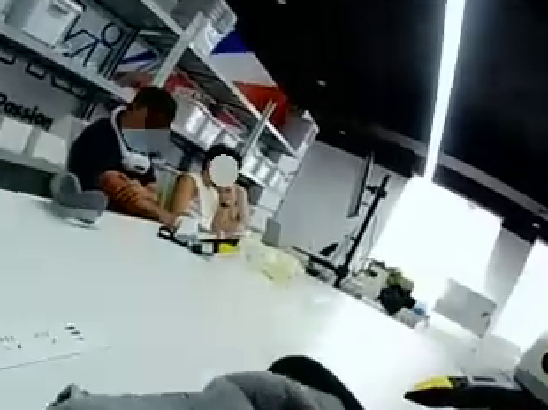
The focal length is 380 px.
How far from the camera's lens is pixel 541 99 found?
2.588 m

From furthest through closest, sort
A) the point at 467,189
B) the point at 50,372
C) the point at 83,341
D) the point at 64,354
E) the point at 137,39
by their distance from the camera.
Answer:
the point at 467,189
the point at 137,39
the point at 83,341
the point at 64,354
the point at 50,372

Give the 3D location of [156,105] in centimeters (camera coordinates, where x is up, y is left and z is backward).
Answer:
(44.0, 49.8, -150.2)

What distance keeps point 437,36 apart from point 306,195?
3.972m

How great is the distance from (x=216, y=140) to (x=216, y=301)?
9.508ft

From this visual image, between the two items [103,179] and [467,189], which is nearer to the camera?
[103,179]

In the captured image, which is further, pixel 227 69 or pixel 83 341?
pixel 227 69

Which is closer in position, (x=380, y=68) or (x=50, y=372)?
(x=50, y=372)

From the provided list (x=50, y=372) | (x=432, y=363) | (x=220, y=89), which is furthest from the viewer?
(x=220, y=89)

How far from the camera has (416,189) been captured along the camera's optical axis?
5.924 meters

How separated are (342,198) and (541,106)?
12.581ft

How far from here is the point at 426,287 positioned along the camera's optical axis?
5431 millimetres

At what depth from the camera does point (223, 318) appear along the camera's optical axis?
2.001 feet

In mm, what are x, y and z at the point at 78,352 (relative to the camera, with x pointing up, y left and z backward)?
(-129, 194, -305)

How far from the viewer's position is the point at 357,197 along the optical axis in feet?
6.906

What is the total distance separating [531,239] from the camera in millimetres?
5178

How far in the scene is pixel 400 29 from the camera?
9.346ft

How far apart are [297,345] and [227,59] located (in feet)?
12.653

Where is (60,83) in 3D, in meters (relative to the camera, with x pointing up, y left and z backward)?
(0.953, 1.530, -2.290)

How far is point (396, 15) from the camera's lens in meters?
2.687

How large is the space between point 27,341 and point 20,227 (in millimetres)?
373

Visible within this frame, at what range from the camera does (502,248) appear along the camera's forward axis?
17.273 feet

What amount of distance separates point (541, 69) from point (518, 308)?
13.981ft
